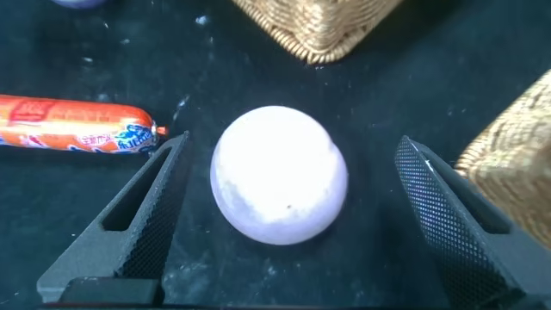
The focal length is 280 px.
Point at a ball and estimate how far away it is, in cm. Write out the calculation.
Position in the image: (280, 186)
Edge pixels: (228, 127), (327, 226)
Size in the image = √((327 - 228)² + (226 - 127)²) = 140 px
Actual size ≈ 6.6 cm
Distance from the camera = focal length × actual size / size in the image = 280 × 6.6 / 140 = 13.2 cm
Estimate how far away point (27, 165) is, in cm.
17.6
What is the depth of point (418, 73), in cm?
17.0
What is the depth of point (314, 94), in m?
0.17
